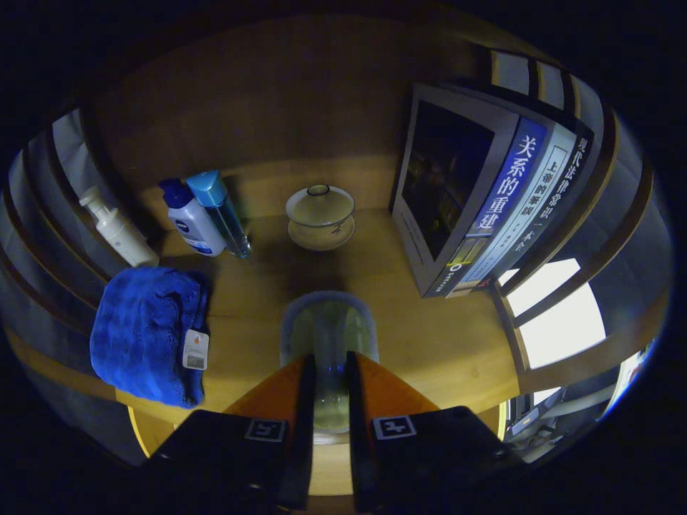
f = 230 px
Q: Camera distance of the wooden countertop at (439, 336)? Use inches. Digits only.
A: 9.5
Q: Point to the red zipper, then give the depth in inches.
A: can't see any red zipper
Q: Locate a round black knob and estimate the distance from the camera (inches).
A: not in view
